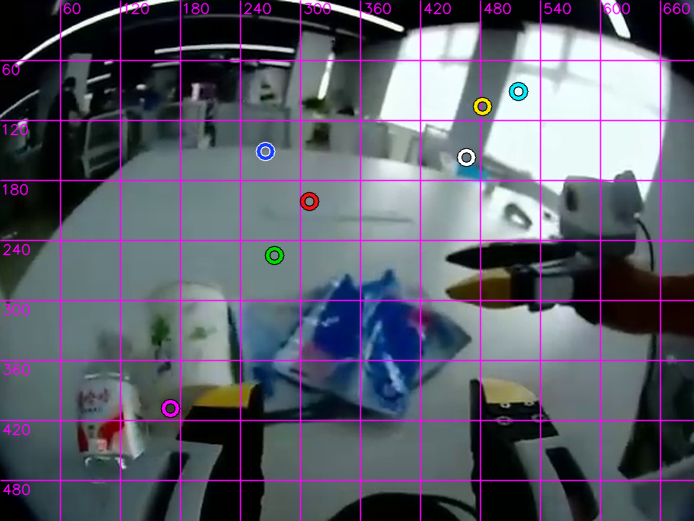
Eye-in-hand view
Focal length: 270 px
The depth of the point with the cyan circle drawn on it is 1862 millimetres.
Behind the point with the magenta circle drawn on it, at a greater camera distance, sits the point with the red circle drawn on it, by 387 millimetres.
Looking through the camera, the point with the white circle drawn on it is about 2648 millimetres away.
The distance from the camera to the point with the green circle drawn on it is 336 millimetres.
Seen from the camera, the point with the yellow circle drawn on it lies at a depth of 2307 millimetres.
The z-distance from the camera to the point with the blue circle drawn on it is 843 millimetres.
